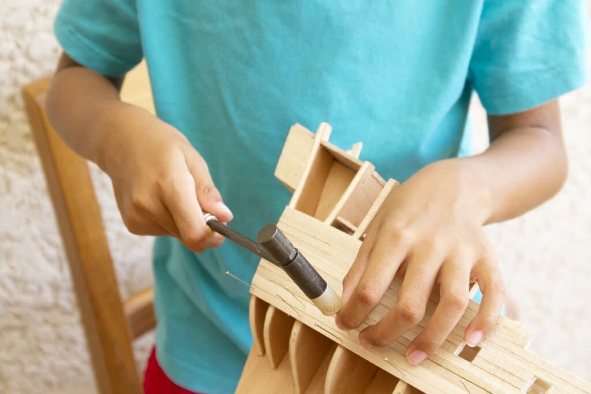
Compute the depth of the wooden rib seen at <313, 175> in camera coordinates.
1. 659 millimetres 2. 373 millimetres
1. 659 millimetres
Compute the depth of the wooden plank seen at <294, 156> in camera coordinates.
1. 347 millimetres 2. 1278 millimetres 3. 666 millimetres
3. 666 millimetres
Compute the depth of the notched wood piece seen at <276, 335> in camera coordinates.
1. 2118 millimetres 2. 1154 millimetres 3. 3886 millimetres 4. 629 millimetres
4. 629 millimetres
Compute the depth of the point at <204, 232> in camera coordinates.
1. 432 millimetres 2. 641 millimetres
2. 641 millimetres
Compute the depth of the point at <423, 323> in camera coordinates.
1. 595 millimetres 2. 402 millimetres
1. 595 millimetres
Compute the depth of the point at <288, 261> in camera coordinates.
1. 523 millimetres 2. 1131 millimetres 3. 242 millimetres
1. 523 millimetres
